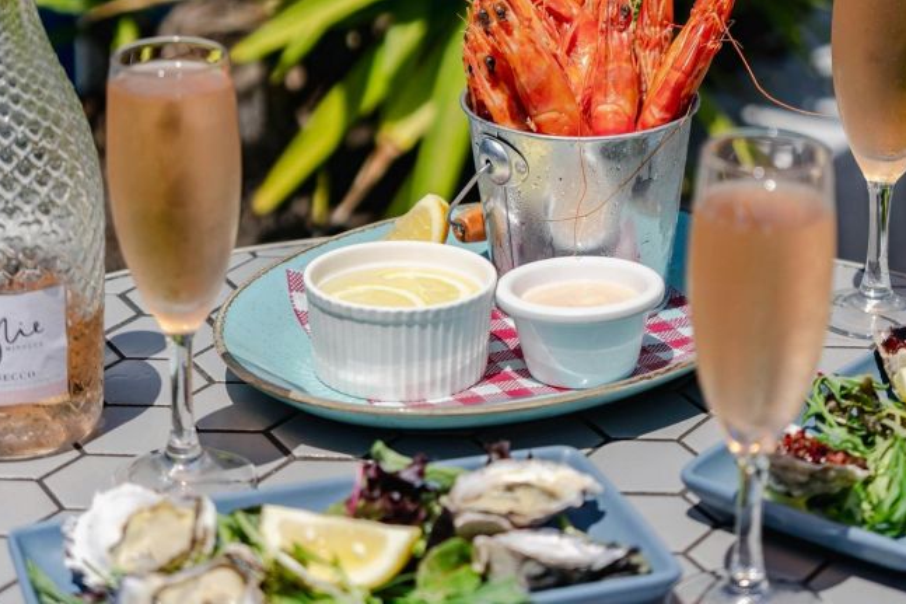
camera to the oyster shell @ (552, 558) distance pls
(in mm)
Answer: 1113
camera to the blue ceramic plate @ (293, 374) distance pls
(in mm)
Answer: 1363
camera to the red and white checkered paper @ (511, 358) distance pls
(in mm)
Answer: 1400
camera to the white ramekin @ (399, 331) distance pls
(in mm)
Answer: 1328
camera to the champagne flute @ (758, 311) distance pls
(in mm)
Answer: 1094
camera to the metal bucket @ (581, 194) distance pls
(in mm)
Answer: 1416
